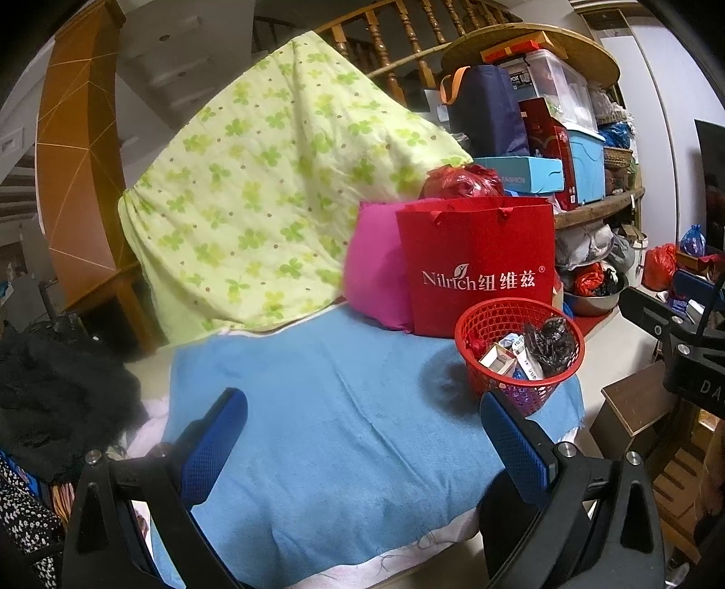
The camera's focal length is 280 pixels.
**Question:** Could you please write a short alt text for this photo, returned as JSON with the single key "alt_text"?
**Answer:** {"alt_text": "A cluttered room seen between gripper jaws, with a basket and a large shopping bag on a cloth-covered surface"}

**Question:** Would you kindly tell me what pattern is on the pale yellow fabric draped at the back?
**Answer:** It has a scattered print of green and yellow clover-like or floral shapes.

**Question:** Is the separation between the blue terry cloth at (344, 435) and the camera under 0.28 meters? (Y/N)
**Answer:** N

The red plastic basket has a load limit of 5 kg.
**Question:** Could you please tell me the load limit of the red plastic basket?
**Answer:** The red plastic basket has a load limit of 5 kg.

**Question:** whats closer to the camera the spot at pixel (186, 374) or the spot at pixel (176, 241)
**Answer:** The spot at pixel (186, 374) is nearer the lens.

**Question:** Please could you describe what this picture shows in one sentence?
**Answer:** A cluttered indoor space with a cloth-covered surface holding a basket of small items, a large bag and a pink cushion-like object, beside shelves piled with boxes and bags, with black gripper parts in the foreground.

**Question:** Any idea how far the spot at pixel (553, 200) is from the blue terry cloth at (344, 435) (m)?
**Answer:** Approximately 0.961 meters.

